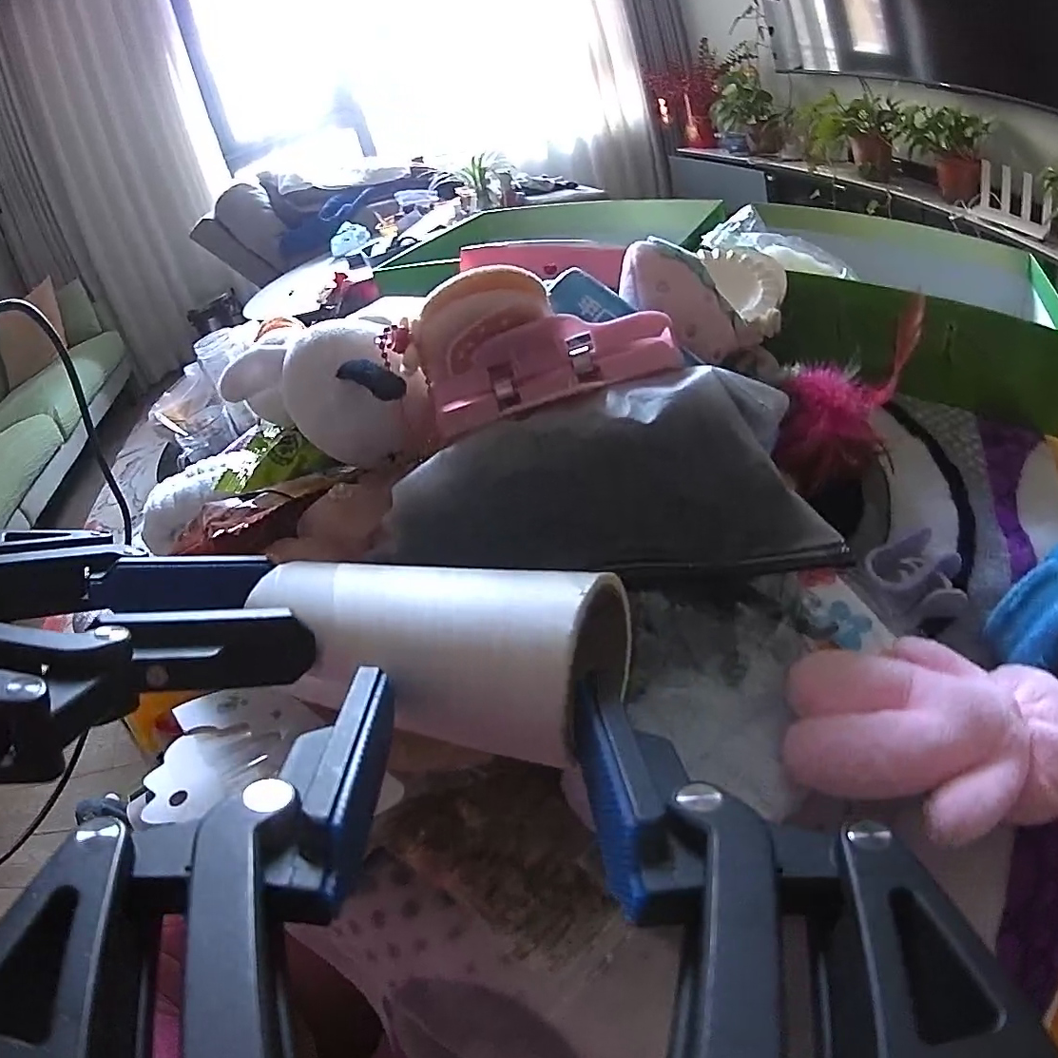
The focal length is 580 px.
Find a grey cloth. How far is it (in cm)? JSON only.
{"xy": [653, 478], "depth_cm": 16.1}
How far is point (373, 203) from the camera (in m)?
1.54
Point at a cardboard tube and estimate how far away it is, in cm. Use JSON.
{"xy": [484, 654], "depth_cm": 11.0}
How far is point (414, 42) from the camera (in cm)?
188.4
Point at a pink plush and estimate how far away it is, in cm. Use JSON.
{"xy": [891, 752], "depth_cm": 11.2}
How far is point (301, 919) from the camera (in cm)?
6.2
